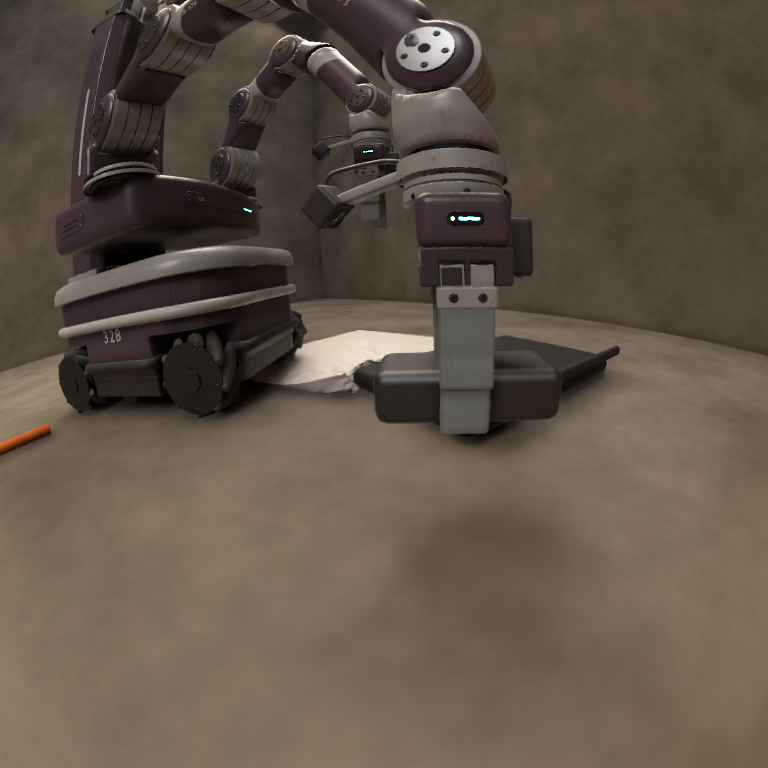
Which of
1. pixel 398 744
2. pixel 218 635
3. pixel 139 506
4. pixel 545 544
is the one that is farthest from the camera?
pixel 139 506

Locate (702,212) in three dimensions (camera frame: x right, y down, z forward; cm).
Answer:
(102.0, -54.9, 69.5)

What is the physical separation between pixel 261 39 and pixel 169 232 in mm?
2626

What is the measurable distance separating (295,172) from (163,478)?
2463 millimetres

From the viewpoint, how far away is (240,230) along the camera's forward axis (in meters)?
0.612

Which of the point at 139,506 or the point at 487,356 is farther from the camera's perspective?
the point at 139,506

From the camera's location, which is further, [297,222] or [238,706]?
[297,222]

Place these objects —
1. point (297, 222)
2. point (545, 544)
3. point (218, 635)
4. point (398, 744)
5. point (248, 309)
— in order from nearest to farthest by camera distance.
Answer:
point (398, 744), point (218, 635), point (545, 544), point (248, 309), point (297, 222)

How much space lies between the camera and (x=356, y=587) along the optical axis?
0.197 metres

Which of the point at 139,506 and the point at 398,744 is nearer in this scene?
the point at 398,744

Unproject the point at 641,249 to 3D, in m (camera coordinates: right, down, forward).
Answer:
(0.880, -0.460, 0.913)

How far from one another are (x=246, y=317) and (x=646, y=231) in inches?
48.57

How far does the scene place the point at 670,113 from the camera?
0.632 metres

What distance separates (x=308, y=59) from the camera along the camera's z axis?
0.465 metres

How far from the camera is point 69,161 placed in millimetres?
1155

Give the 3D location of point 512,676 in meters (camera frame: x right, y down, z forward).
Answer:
(0.065, 0.148, 0.126)

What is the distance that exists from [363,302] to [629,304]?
1.420 meters

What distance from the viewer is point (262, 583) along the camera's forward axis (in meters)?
0.198

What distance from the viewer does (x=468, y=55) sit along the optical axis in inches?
5.24

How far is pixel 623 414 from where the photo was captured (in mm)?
398

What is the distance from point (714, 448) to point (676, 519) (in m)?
0.174

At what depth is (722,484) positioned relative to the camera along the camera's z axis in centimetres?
22.2

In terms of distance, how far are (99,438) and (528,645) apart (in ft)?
1.894
